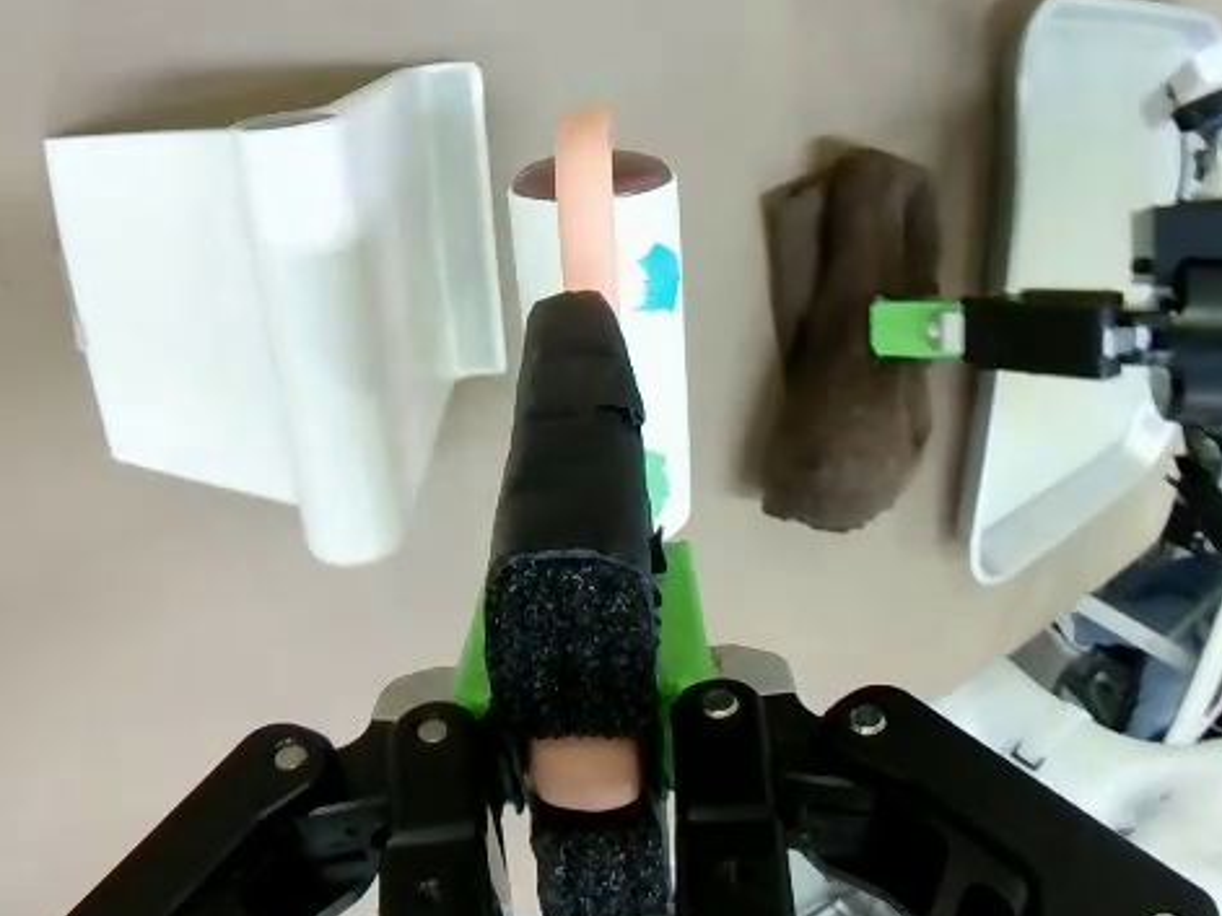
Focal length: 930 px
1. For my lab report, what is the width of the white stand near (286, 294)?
~13.5 cm
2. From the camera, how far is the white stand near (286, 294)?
~20.3 cm
